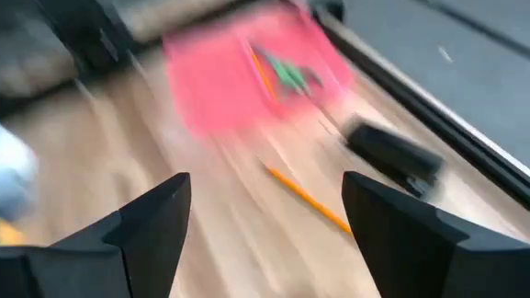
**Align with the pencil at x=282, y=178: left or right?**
right

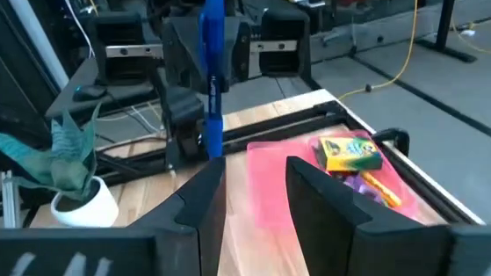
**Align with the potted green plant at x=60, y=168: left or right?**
left

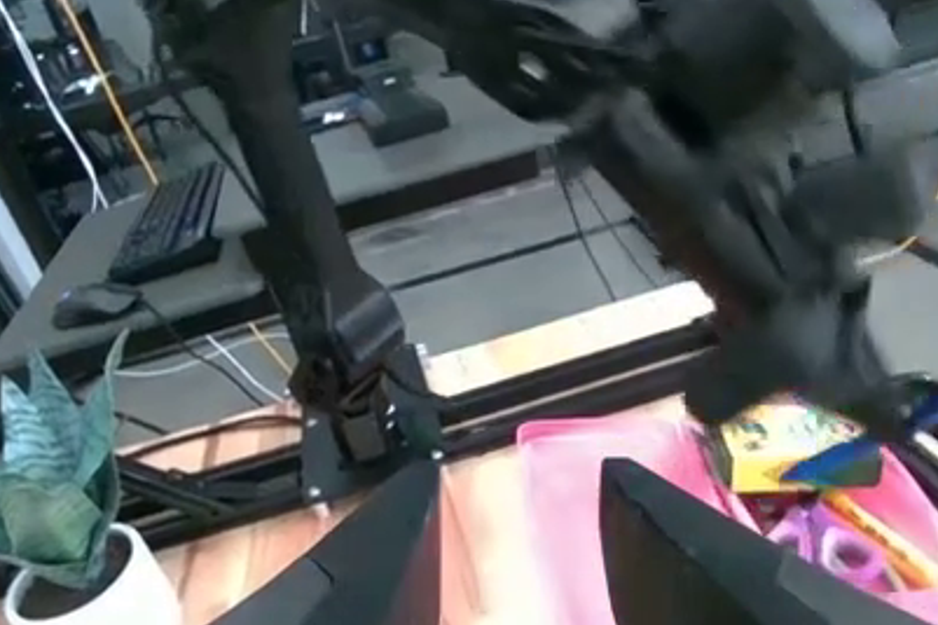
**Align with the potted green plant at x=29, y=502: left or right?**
left

